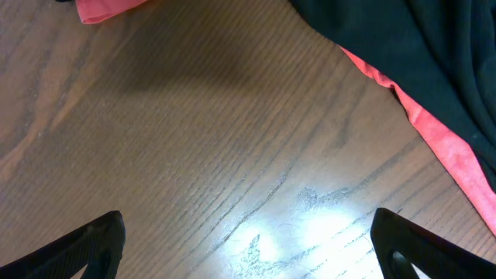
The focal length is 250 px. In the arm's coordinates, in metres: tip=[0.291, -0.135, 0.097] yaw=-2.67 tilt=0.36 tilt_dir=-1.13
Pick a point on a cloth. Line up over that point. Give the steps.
Cloth: at (422, 39)
Where the gripper would land: (244, 172)
Gap right in the image ≈ 0.128 m
Gap up in the image ≈ 0.101 m
Image right, in the arm's axes = (cos(yaw), sin(yaw)) = (cos(-2.67), sin(-2.67)) = (-0.891, -0.454)
Image up, in the arm's axes = (-sin(yaw), cos(yaw)) = (0.454, -0.891)
Move = gap right × image right + gap up × image up = 0.128 × (-0.891, -0.454) + 0.101 × (0.454, -0.891) = (-0.068, -0.148) m
New position = tip + move = (0.291, -0.135) + (-0.068, -0.148) = (0.223, -0.283) m
Length of the move = √((-0.068)² + (-0.148)²) = 0.163 m
Lined up already (within 0.02 m)? 0.163 ≥ 0.02, so no
